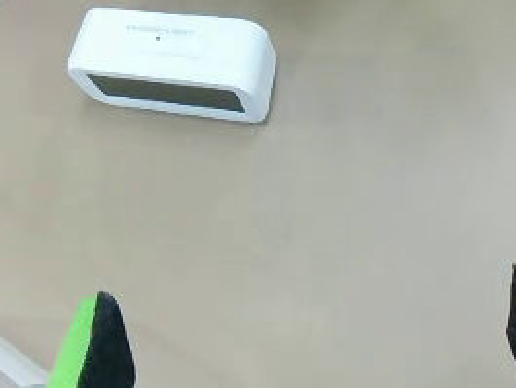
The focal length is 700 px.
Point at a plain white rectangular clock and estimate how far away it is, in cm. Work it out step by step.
Pixel: (170, 63)
Edge pixels: (72, 48), (273, 74)
Span in the image = sqrt((273 - 72)^2 + (74 - 48)^2) = 203 px
Actual span: about 13.8 cm
Depth = focal length * actual span / span in the image = 700 * 13.8 / 203 = 47.6 cm
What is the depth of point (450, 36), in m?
0.50
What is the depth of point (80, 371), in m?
0.12
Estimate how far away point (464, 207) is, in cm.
45.6
